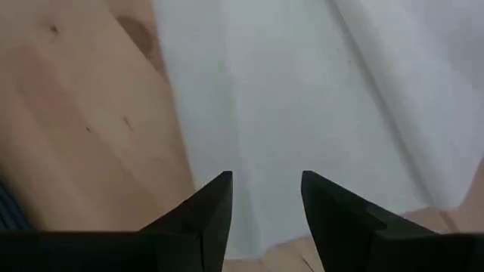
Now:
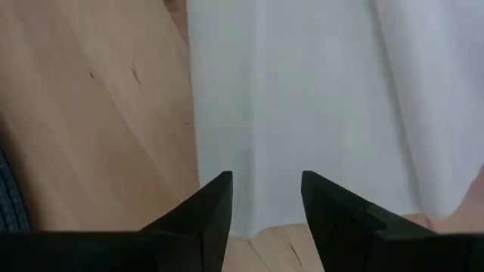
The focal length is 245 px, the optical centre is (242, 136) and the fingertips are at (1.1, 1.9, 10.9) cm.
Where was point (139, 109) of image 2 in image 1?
[135, 152]
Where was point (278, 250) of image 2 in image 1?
[290, 264]
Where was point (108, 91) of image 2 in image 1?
[104, 141]
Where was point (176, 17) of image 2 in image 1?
[154, 61]
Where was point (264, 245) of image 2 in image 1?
[275, 261]
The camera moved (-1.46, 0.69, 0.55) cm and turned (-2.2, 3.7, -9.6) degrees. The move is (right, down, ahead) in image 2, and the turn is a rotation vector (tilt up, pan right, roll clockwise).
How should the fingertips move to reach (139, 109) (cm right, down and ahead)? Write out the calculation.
Same point in image 1: (135, 152)
Lens distortion: small
Corrected for the turn = (135, 152) rotated by (2.2, -3.7, 9.6) degrees = (115, 123)
Parallax in x = 115 − 139 = -24 px
Pixels from centre = 115 − 242 = -127 px
Depth = (focal length × move right − pixels from centre × move ahead) / parallax = (245 × (-1.46) − (-127) × 0.55) / (-24) = (-357.7 − (-69.85)) / (-24) = -287.85 / (-24) = 12.0 cm
Right of the camera = (x − centre x) × depth / focal length = (139 − 242) × 12.0 / 245 = -5.0 cm
Down from the camera = (y − centre y) × depth / focal length = (109 − 136) × 12.0 / 245 = -1.3 cm
From the fingertips = (right, down, depth) − fingertips = (-5.0, -1.3, 12.0) − (1.1, 1.9, 10.9) = (-6.1, -3.2, 1.1) cm
Is that point where the fingertips would close? no
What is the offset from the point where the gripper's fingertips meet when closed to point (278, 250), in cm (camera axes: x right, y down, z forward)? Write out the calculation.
Same point in image 1: (290, 264)
Lens distortion: small
Corrected for the turn = (290, 264) rotated by (2.2, -3.7, 9.6) degrees = (253, 256)
Parallax in x = 253 − 278 = -25 px
Pixels from centre = 253 − 242 = 11 px
Depth = (focal length × move right − pixels from centre × move ahead) / parallax = (245 × (-1.46) − 11 × 0.55) / (-25) = (-357.7 − 6.05) / (-25) = -363.75 / (-25) = 14.6 cm
Right of the camera = (x − centre x) × depth / focal length = (278 − 242) × 14.6 / 245 = 2.1 cm
Down from the camera = (y − centre y) × depth / focal length = (250 − 136) × 14.6 / 245 = 6.8 cm
From the fingertips = (right, down, depth) − fingertips = (2.1, 6.8, 14.6) − (1.1, 1.9, 10.9) = (1.0, 4.9, 3.7) cm
Is that point where the fingertips would close? no
